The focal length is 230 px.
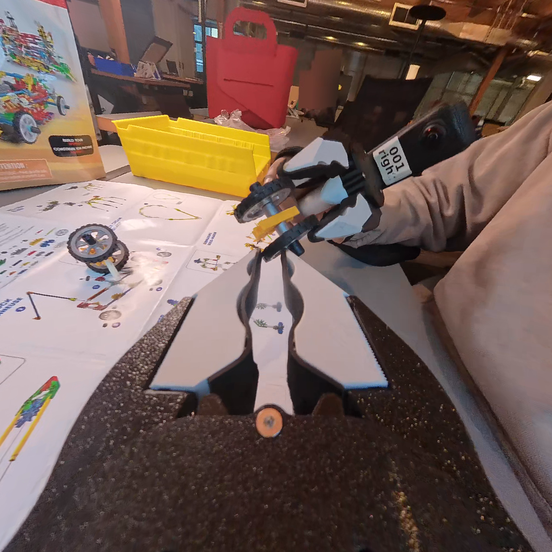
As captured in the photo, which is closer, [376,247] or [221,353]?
[221,353]

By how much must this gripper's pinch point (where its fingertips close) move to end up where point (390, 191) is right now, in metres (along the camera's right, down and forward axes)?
(0.180, -0.118, 0.213)

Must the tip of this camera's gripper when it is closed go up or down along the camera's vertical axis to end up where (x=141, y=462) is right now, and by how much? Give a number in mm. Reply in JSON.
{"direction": "down", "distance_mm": 51}

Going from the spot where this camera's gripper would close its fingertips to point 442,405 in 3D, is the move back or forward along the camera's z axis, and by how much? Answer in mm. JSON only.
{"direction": "back", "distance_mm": 93}

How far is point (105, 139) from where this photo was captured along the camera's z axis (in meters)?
0.726

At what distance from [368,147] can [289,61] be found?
0.520 metres

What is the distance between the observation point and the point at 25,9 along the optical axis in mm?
325

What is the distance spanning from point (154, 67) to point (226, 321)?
396.4 centimetres

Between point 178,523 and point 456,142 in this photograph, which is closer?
point 178,523

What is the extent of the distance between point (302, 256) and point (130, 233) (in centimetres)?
26.2

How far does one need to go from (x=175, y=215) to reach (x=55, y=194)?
8.13 inches

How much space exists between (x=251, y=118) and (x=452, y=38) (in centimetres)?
666.2

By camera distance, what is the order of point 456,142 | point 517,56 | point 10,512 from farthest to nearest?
1. point 517,56
2. point 456,142
3. point 10,512

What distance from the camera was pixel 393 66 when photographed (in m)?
4.949

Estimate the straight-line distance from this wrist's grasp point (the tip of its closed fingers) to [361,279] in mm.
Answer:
230

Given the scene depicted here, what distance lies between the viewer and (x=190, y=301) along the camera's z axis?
3.69 inches

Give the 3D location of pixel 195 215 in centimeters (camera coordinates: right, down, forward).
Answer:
(-14.6, -11.0, 41.8)

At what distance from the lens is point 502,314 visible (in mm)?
207

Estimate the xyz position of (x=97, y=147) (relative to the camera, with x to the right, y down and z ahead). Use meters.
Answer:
(-0.356, -0.256, 0.461)

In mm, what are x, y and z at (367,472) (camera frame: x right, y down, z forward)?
(18, 38, 45)

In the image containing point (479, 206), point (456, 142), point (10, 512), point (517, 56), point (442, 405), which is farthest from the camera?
point (517, 56)

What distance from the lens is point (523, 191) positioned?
25.0cm

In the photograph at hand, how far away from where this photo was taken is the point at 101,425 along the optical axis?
0.180 ft

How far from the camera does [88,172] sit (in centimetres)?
45.8

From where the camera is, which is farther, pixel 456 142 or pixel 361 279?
pixel 361 279

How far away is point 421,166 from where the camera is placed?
22.5cm

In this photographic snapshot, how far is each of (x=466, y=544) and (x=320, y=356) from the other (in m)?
0.043
